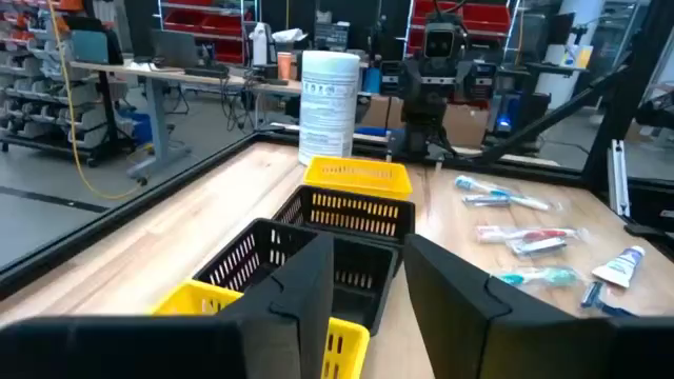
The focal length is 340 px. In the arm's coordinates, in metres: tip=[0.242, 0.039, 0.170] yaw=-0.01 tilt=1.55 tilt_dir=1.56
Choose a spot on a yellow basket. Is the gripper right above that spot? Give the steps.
Yellow basket: at (197, 298)
Spot straight below the gripper: below the image
Error right in the image ≈ -0.110 m
Error up in the image ≈ 0.124 m
Image right, in the arm's axes = (cos(yaw), sin(yaw)) = (cos(-0.01), sin(-0.01)) = (1.000, -0.010)
Image up, in the arm's axes = (-sin(yaw), cos(yaw)) = (0.010, 1.000)
Move = error right · image right + error up · image up = -0.110 · (1.000, -0.010) + 0.124 · (0.010, 1.000) = (-0.109, 0.125) m
Target = tip + move = (0.242, 0.039) + (-0.109, 0.125) = (0.133, 0.164) m
Distance to move = √((-0.109)² + 0.125²) = 0.166 m
Lined up (within 0.02 m)? 0.166 ≥ 0.02, so no
